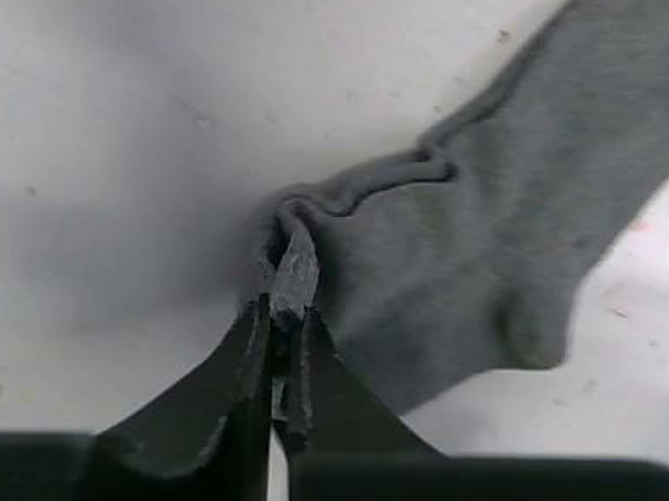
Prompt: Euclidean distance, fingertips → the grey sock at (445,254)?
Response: 5.4 cm

